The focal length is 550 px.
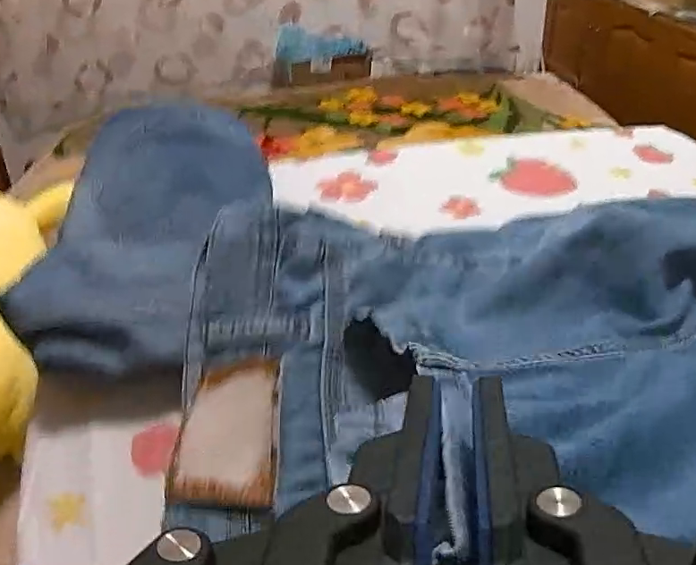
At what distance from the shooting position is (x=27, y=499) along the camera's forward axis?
257 mm

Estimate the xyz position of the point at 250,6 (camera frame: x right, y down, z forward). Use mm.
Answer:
(-423, -1061, 1960)

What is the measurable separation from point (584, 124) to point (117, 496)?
1.405 m

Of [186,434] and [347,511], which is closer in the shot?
[347,511]

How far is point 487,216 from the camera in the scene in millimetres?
454

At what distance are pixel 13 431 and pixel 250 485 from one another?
405 mm

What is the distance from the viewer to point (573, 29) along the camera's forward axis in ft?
6.644

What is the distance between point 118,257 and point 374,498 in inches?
12.26

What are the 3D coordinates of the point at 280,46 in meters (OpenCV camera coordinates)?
(-0.300, -0.930, 2.060)

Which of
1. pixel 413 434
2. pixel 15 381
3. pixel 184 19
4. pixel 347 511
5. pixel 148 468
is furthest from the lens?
pixel 184 19

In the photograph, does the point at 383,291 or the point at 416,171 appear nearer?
the point at 383,291

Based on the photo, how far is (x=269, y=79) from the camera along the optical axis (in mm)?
2143

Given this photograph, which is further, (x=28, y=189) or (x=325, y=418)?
(x=28, y=189)

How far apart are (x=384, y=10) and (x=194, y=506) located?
221.2 centimetres

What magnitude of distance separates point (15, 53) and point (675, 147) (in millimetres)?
2269

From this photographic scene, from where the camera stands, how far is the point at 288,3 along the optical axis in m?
1.986

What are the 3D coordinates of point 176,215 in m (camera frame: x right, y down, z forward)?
(-0.126, -0.047, 0.387)

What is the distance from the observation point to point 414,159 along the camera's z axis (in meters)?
0.546

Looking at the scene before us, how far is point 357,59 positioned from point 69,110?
1202mm

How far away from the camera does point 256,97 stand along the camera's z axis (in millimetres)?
1480

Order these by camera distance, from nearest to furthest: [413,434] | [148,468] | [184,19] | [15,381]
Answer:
1. [413,434]
2. [148,468]
3. [15,381]
4. [184,19]

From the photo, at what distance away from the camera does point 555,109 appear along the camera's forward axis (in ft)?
4.664

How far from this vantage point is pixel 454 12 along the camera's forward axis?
6.888 ft
